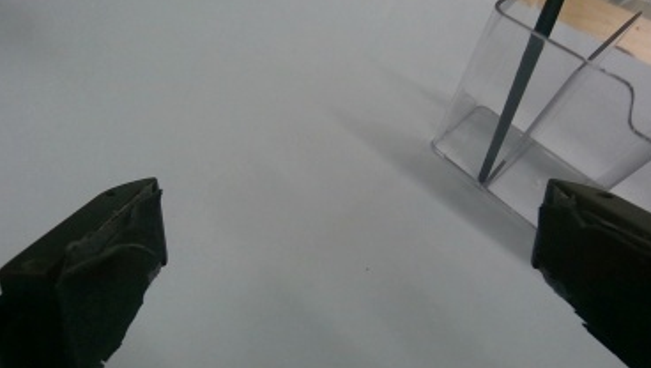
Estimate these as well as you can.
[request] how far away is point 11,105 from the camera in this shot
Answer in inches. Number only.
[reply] 9.9
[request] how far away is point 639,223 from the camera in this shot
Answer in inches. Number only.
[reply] 2.8
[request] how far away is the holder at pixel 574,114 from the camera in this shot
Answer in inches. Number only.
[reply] 6.7
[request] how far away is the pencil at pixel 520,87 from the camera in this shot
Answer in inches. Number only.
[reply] 7.0
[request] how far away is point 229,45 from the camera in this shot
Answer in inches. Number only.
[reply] 11.5
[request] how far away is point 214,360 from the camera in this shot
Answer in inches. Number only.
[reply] 7.1
